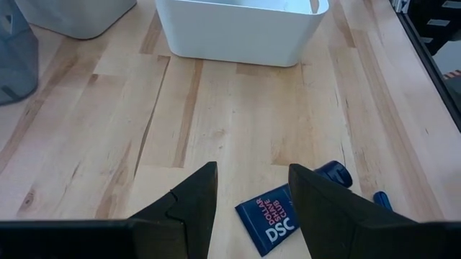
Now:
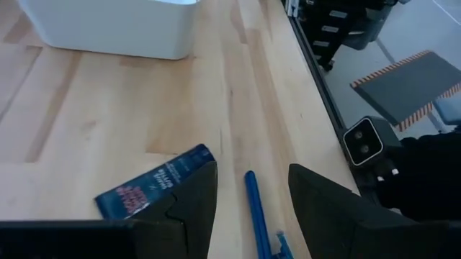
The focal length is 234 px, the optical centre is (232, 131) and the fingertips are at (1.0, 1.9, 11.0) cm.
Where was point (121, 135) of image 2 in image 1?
[248, 145]
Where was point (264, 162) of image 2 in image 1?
[392, 182]
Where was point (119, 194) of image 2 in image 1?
[259, 206]
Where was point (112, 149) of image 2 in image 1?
[242, 159]
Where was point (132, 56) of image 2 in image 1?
[246, 64]
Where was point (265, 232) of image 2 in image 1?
out of view
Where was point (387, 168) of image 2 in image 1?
out of view
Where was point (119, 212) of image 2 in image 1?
[260, 224]
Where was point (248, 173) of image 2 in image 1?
[379, 194]
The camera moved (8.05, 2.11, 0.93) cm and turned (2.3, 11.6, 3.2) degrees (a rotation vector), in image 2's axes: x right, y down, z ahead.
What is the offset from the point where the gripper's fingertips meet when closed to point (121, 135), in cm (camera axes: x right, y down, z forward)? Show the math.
In image 1: (248, 145)
Lens distortion: small
Without the rotation = (248, 145) rotated by (-2.3, -11.6, -3.2) degrees = (201, 155)
Parallax in x = 201 - 121 = 80 px
Pixels from centre = 201 - 232 = -31 px
Depth = (focal length * move right - pixels from centre * move ahead) / parallax = (234 * 8.05 - (-31) * 0.93) / 80 = (1883.7 - (-28.83)) / 80 = 1912.53 / 80 = 23.9 cm
Right of the camera = (x - centre x) * depth / focal length = (121 - 232) * 23.9 / 234 = -11.3 cm
Down from the camera = (y - centre y) * depth / focal length = (135 - 131) * 23.9 / 234 = 0.4 cm
Offset = (right, down, depth) - fingertips = (-11.3, 0.4, 23.9) - (1.0, 1.9, 11.0) = (-12.3, -1.5, 12.9) cm
Is that point where the fingertips would close? no
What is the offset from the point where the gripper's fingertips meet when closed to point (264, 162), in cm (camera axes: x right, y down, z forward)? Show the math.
In image 1: (392, 182)
Lens distortion: small
Without the rotation = (392, 182) rotated by (-2.3, -11.6, -3.2) degrees = (334, 179)
Parallax in x = 334 - 264 = 70 px
Pixels from centre = 334 - 232 = 102 px
Depth = (focal length * move right - pixels from centre * move ahead) / parallax = (234 * 8.05 - 102 * 0.93) / 70 = (1883.7 - 94.86) / 70 = 1788.84 / 70 = 25.6 cm
Right of the camera = (x - centre x) * depth / focal length = (264 - 232) * 25.6 / 234 = 3.5 cm
Down from the camera = (y - centre y) * depth / focal length = (162 - 131) * 25.6 / 234 = 3.4 cm
Offset = (right, down, depth) - fingertips = (3.5, 3.4, 25.6) - (1.0, 1.9, 11.0) = (2.5, 1.5, 14.6) cm
Is that point where the fingertips would close? no
